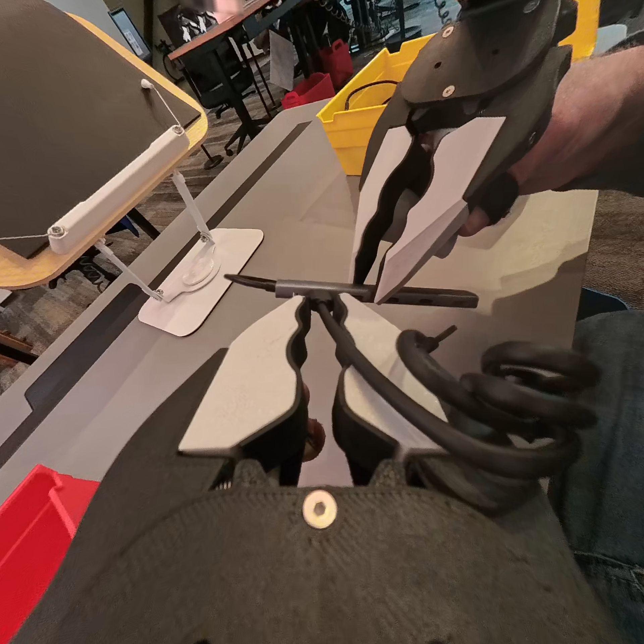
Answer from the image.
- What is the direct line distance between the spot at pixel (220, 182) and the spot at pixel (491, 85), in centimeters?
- 69.5 cm
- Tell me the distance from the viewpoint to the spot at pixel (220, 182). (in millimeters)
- 685 mm
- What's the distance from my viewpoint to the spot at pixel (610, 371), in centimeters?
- 22.9 cm
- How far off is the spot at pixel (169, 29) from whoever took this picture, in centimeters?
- 215.7 cm
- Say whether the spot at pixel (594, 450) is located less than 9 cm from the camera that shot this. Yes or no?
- no
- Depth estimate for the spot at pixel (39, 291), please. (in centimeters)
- 275.0 cm
